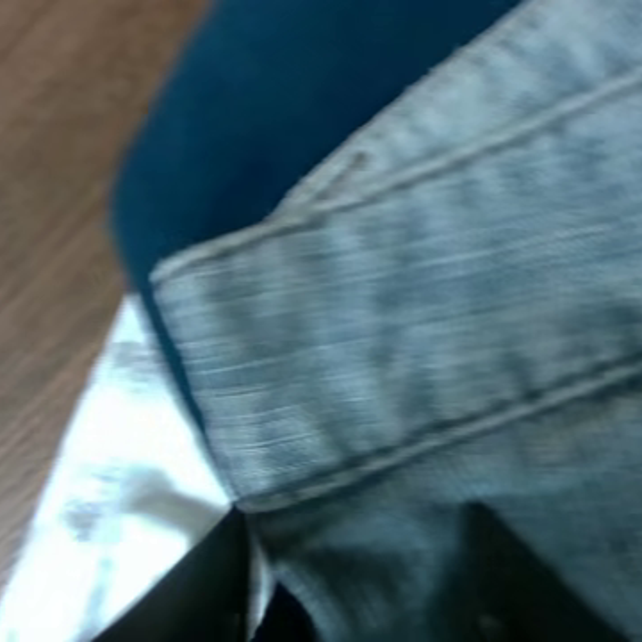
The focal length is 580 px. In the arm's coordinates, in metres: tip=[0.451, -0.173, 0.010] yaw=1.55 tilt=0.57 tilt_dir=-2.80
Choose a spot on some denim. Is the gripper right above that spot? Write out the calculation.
Denim: pixel (544, 323)
Going straight down, the gripper lands at: (382, 517)
Gap right in the image ≈ 0.029 m
Gap up in the image ≈ 0.035 m
Image right, in the arm's axes = (cos(yaw), sin(yaw)) = (cos(1.55), sin(1.55)) = (0.021, 1.000)
Image up, in the arm's axes = (-sin(yaw), cos(yaw)) = (-1.000, 0.021)
Move = gap right × image right + gap up × image up = 0.029 × (0.021, 1.000) + 0.035 × (-1.000, 0.021) = (-0.034, 0.030) m
New position = tip + move = (0.451, -0.173) + (-0.034, 0.030) = (0.417, -0.143) m
Length of the move = √((-0.034)² + 0.030²) = 0.045 m
Lined up (within 0.02 m)? 0.045 ≥ 0.02, so no
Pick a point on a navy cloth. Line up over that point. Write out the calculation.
Navy cloth: pixel (295, 65)
Going straight down, the gripper lands at: (382, 517)
Gap right in the image ≈ -0.021 m
Gap up in the image ≈ 0.092 m
Image right, in the arm's axes = (cos(yaw), sin(yaw)) = (cos(1.55), sin(1.55)) = (0.021, 1.000)
Image up, in the arm's axes = (-sin(yaw), cos(yaw)) = (-1.000, 0.021)
Move = gap right × image right + gap up × image up = -0.021 × (0.021, 1.000) + 0.092 × (-1.000, 0.021) = (-0.092, -0.019) m
New position = tip + move = (0.451, -0.173) + (-0.092, -0.019) = (0.359, -0.192) m
Length of the move = √((-0.092)² + (-0.019)²) = 0.094 m
Lined up to begin with (within 0.02 m)? 0.094 ≥ 0.02, so no
